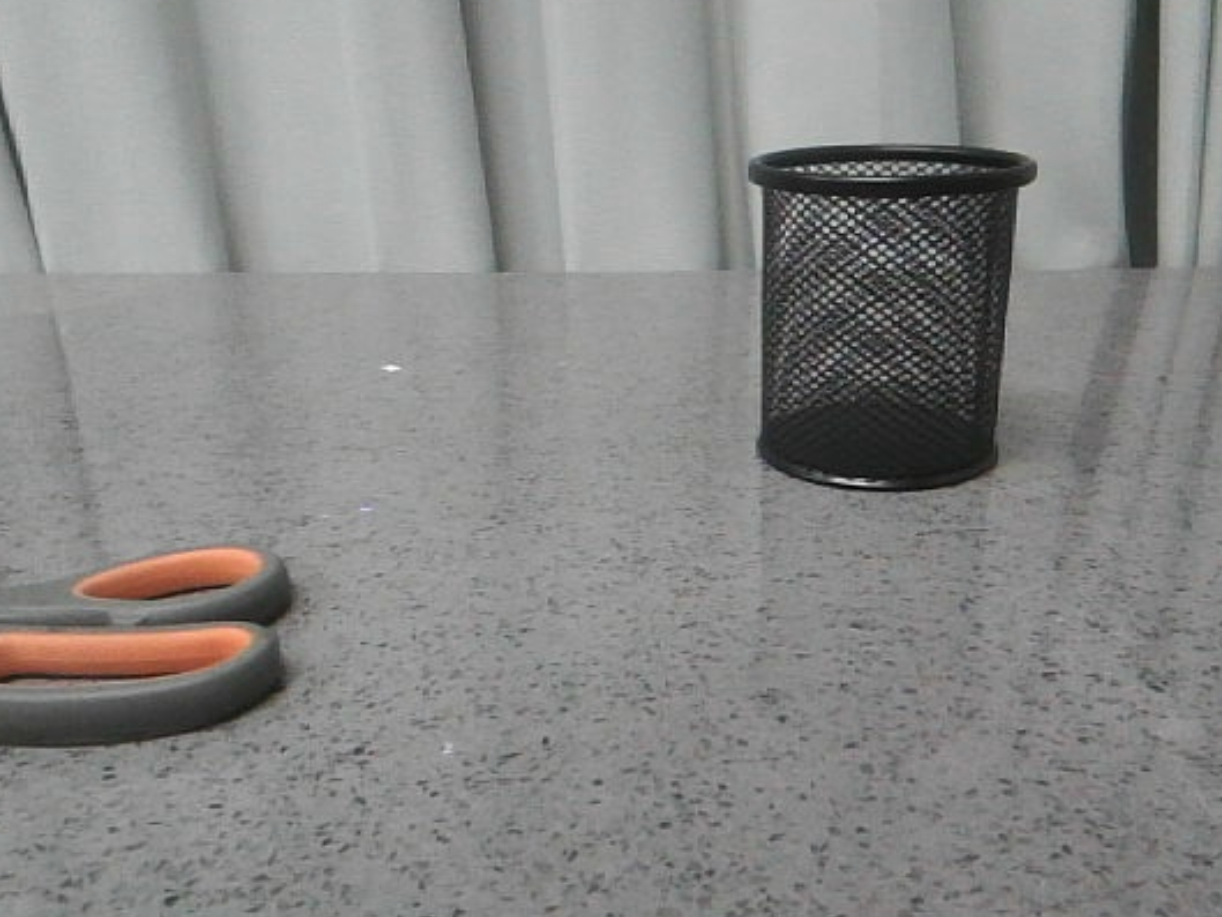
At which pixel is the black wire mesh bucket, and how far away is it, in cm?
(881, 294), 33.4 cm
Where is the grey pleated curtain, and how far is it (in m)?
(121, 130), 0.641 m
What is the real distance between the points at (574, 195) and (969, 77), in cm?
25.1
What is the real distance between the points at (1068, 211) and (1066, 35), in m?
0.10
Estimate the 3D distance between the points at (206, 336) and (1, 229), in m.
0.12
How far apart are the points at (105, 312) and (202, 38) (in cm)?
17.2
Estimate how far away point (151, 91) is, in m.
0.64
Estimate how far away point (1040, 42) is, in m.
0.67
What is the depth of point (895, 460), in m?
0.35
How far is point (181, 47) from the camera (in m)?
0.64
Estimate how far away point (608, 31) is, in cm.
62.4
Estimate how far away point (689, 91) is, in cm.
65.0
